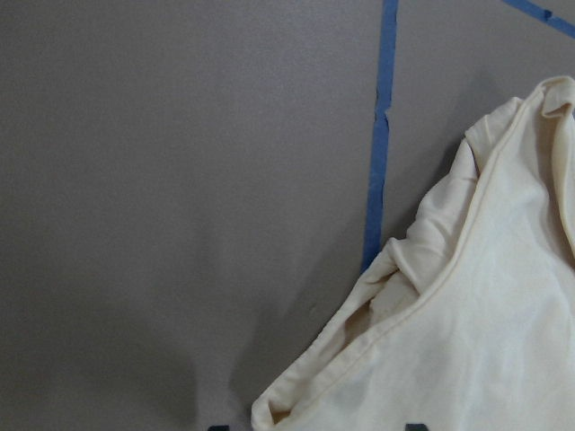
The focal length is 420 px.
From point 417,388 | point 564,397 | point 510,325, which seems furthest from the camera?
point 564,397

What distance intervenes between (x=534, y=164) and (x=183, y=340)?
8.02 inches

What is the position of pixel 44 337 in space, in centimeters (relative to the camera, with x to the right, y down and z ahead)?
(-8.4, 4.1, 14.3)

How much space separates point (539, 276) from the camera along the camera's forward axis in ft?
0.711

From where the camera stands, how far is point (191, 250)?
0.166m

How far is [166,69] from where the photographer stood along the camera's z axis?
0.169 meters

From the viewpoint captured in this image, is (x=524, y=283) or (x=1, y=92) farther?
(x=524, y=283)

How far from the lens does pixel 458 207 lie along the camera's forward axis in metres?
0.189

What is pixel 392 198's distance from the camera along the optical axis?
21.0cm

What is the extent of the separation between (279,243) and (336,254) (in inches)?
1.13

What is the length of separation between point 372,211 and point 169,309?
0.104 metres

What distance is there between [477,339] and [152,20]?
18.6cm

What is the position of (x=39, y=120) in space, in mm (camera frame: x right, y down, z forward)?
(-89, -35, 149)

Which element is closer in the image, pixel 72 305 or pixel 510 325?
pixel 72 305

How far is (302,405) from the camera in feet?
0.505

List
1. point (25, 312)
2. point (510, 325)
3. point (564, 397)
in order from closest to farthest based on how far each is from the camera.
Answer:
point (25, 312), point (510, 325), point (564, 397)

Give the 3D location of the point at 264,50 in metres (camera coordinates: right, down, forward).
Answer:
(-0.010, -0.075, 0.188)

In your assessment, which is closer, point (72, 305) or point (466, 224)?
point (72, 305)

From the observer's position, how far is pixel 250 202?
0.585 ft

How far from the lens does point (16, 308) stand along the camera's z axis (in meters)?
0.141

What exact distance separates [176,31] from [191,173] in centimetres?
5.9

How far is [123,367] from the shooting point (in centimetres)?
15.2

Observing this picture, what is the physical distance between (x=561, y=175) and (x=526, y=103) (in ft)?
0.153
